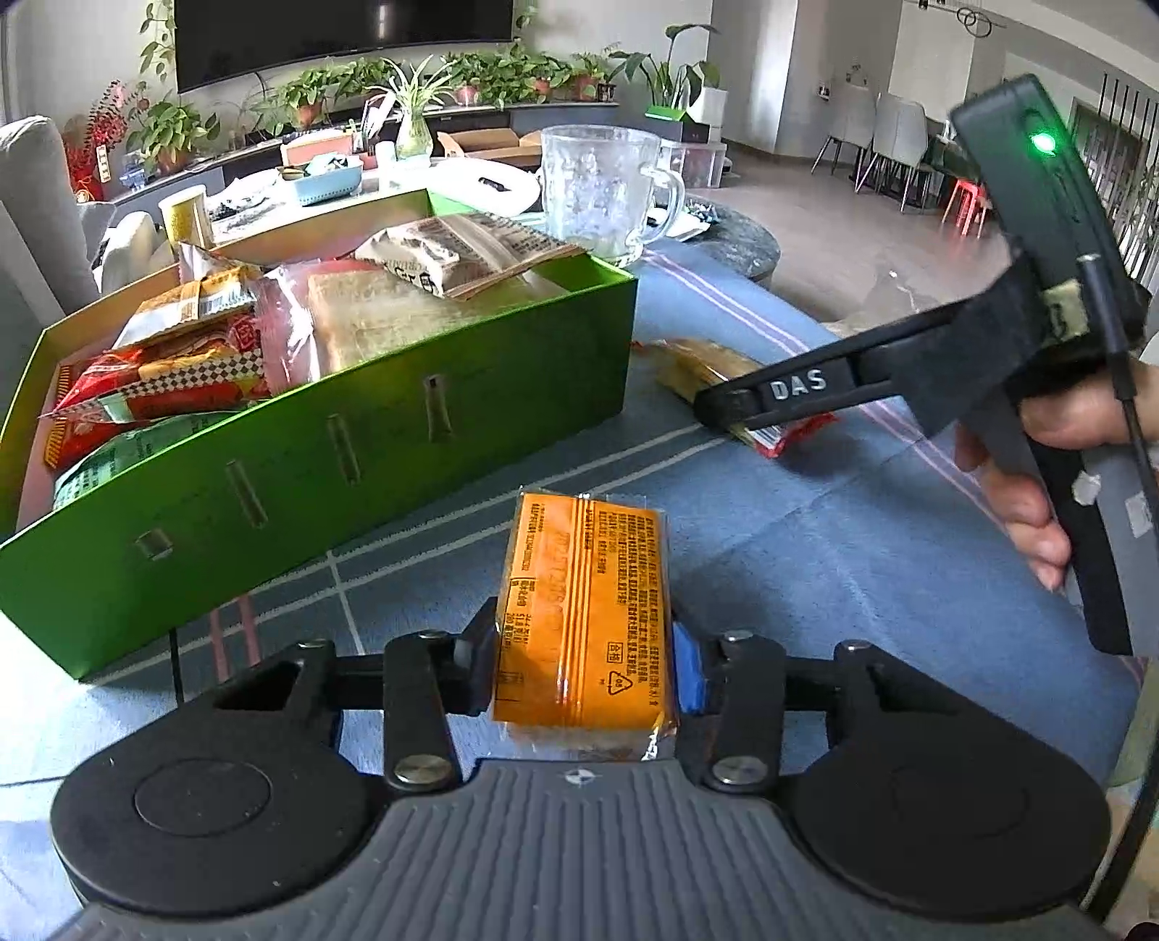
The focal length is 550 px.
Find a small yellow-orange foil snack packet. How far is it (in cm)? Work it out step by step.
Location: (585, 622)
Edges: (499, 607), (669, 617)
Apparent size = √((669 - 499)² + (617 - 607)²) = 170 px
Physical size ≈ 4.2 cm
Depth = focal length · physical size / apparent size = 550 · 4.2 / 170 = 13.6 cm
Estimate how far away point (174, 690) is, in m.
0.138
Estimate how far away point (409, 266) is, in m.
0.206
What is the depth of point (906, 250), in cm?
241.2
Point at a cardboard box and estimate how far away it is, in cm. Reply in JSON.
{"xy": [340, 455], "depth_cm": 16.7}
